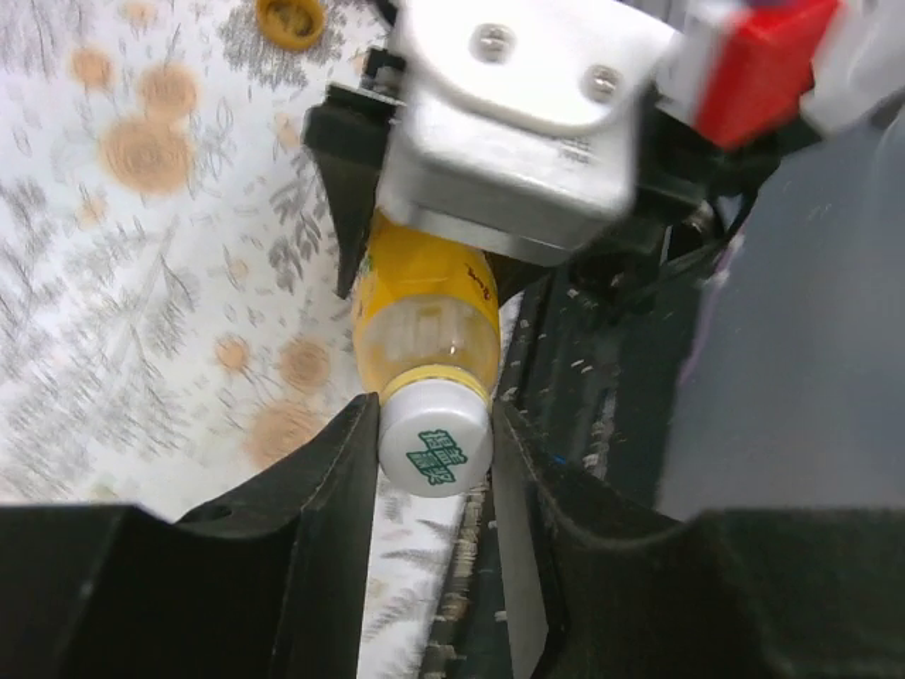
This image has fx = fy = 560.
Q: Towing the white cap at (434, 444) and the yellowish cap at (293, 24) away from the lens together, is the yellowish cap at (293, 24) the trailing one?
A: No
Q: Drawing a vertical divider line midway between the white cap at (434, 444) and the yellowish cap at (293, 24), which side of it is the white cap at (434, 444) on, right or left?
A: Right
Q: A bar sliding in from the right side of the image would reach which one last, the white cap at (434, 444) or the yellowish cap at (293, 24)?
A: The yellowish cap
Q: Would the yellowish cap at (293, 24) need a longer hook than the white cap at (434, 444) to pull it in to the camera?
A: Yes
